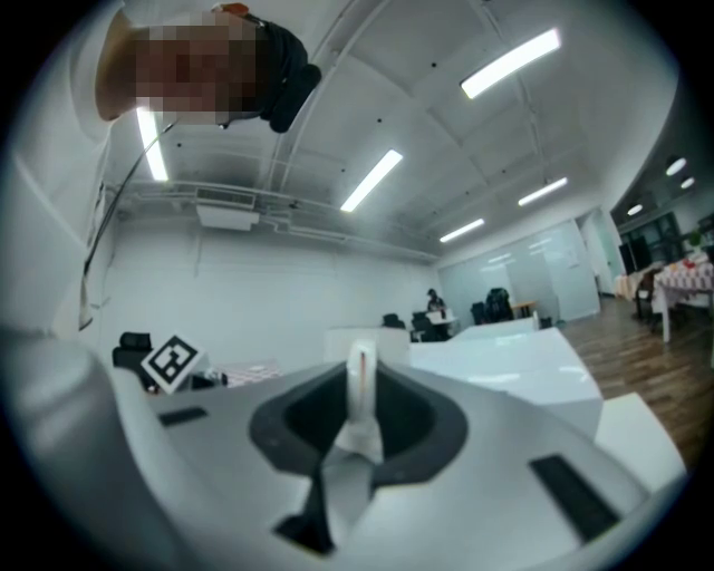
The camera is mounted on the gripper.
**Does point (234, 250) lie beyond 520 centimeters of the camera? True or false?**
false

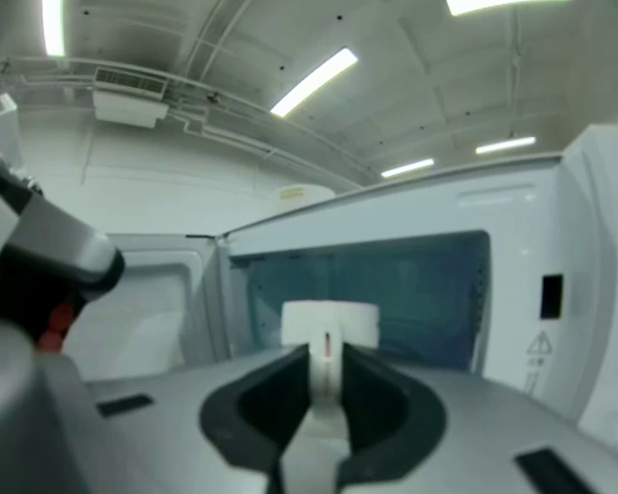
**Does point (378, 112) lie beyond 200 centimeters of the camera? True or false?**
true

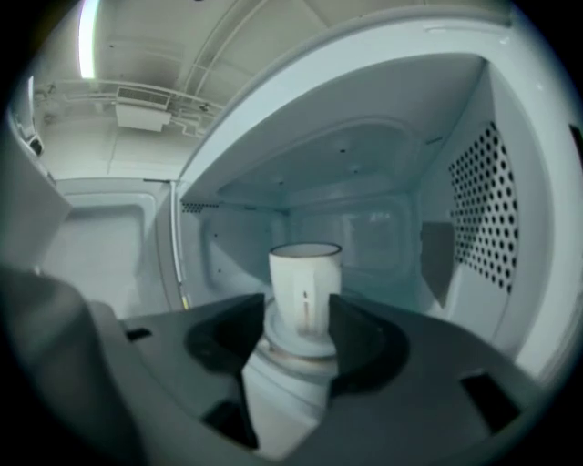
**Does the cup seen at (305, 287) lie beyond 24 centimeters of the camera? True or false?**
false

